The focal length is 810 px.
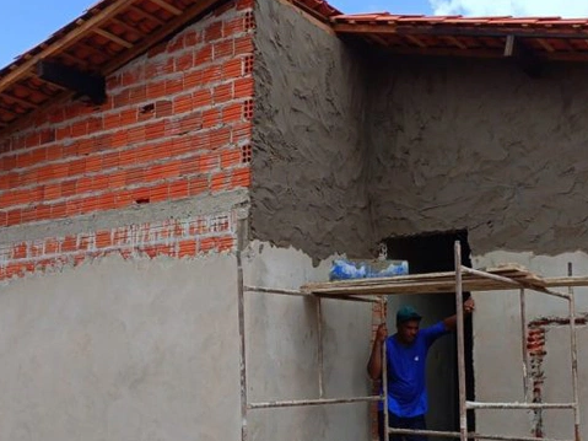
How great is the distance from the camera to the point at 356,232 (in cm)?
743

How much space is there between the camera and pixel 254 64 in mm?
6540

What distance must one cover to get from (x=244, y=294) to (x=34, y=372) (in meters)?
2.53

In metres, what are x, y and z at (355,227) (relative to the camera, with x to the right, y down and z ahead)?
(0.57, 0.07, 7.42)

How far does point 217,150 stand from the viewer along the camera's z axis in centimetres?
661

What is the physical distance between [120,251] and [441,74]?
3205 mm

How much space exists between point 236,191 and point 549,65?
2805 mm

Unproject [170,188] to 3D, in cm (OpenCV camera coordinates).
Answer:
(-100, -26, 689)

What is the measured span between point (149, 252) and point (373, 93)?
8.45 ft

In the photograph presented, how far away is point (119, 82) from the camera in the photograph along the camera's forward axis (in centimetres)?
744

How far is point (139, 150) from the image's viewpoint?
7.20 meters

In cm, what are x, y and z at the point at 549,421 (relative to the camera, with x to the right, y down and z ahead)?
(204, 162, 624)

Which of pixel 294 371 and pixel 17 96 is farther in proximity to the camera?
pixel 17 96

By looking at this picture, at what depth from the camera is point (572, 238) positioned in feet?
20.8

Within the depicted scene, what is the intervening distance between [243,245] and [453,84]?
8.14 ft

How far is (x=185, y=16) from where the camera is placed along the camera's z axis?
6.95 metres

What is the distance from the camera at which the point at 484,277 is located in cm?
528

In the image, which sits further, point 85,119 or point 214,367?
point 85,119

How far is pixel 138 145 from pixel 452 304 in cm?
352

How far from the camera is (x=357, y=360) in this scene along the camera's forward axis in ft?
23.4
